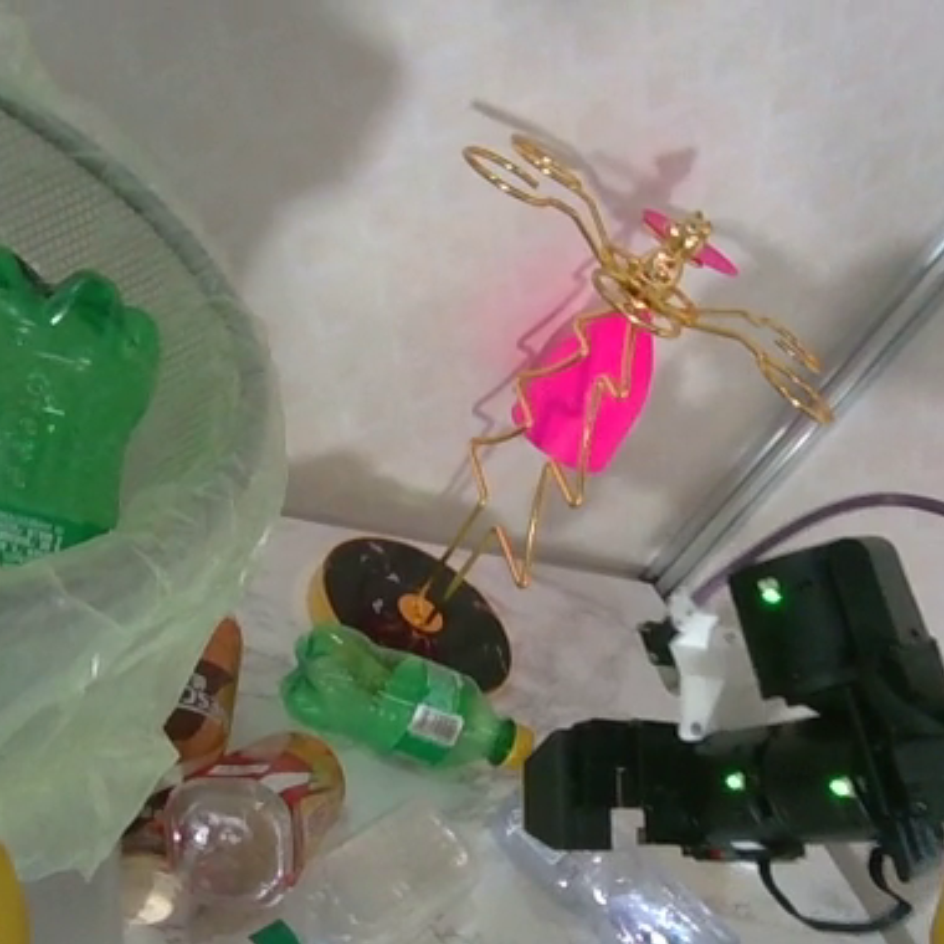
(1) State whether the green bottle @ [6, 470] appears to the right or left of the fingertips in the image.
Solution: Left
(2) i'm wondering: would 39 cm forward take the fingertips past the green bottle? True or false?
Solution: True
